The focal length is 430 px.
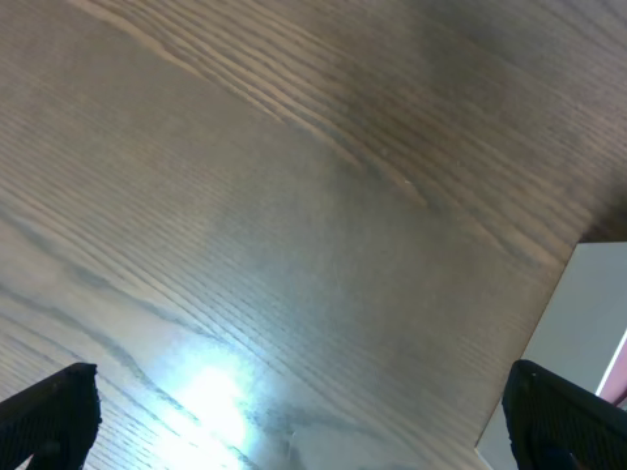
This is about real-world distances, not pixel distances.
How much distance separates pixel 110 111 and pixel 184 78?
69 millimetres

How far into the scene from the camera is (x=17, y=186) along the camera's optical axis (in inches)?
13.64

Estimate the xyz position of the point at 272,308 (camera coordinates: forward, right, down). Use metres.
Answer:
(0.347, -0.034, 0.061)

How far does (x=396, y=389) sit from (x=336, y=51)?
0.284 m

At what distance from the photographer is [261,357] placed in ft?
1.132

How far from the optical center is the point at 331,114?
13.95 inches

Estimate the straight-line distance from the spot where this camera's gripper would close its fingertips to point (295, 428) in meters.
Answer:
0.278

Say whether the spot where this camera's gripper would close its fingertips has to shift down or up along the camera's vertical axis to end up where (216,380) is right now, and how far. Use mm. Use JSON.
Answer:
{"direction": "down", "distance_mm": 86}

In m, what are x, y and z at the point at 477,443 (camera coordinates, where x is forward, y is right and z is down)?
(0.346, 0.132, 0.168)

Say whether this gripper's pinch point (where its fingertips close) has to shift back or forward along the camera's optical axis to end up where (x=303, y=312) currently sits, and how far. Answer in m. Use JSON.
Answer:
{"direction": "forward", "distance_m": 0.252}

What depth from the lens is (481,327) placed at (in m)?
0.350

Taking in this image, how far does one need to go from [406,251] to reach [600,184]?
0.168 m

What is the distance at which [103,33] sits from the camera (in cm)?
35.3

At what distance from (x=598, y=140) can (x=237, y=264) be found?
31.5cm

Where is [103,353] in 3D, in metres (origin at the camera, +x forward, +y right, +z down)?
(0.343, -0.175, 0.099)

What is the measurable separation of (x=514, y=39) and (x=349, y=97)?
146mm

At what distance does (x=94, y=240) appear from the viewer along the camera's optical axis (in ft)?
1.135

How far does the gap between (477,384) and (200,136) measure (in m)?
0.305

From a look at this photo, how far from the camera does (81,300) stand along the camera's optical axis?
1.128 ft

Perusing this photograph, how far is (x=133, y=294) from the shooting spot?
345 millimetres

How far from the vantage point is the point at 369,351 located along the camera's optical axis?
1.139ft

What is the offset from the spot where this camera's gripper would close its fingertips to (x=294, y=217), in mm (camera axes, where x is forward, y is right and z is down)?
(255, -10, -48)
